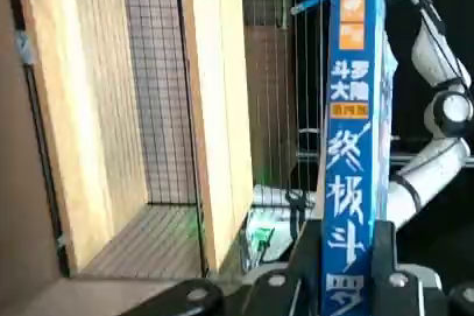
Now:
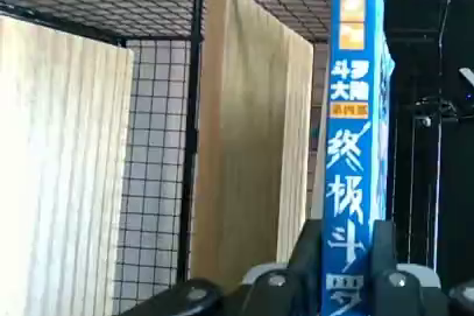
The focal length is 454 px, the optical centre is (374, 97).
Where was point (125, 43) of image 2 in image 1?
out of view
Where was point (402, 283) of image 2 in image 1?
on the gripper
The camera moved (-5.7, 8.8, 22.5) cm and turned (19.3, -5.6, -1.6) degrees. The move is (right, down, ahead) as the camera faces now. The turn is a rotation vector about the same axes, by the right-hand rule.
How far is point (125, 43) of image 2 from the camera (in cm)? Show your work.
Same point in image 1: out of view, so can't triangulate
Depth by eye ≈ 34.2 cm
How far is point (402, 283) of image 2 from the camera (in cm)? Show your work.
Same point in image 1: it moves with the camera, so can't triangulate
Depth by eye ≈ 10.6 cm
